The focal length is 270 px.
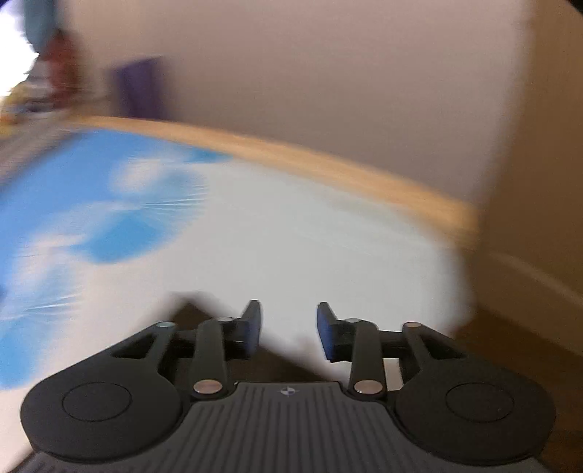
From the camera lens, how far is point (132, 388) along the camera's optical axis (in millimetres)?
51

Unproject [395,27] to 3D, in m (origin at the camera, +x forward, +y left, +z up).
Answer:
(0.496, -0.268, 0.569)

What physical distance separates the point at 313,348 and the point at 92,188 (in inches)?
23.06

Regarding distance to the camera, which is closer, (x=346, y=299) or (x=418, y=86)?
(x=346, y=299)

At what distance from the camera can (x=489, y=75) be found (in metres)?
0.457

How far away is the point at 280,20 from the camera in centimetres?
59.9

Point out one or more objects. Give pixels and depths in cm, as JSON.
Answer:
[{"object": "plain wall", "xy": [328, 73], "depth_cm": 66.7}]

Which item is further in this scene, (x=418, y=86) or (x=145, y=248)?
(x=418, y=86)

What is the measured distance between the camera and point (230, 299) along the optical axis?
0.973ft

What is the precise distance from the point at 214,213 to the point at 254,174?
0.112 meters

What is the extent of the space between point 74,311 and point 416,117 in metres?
0.870

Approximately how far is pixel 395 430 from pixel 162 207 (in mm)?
457

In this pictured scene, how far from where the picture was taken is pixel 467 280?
300 mm

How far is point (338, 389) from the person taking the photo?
57mm

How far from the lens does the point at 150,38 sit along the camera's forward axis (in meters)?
0.789

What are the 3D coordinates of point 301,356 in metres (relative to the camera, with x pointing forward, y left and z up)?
(0.249, -0.009, -0.107)

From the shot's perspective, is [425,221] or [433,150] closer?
[425,221]

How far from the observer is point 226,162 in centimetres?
49.6
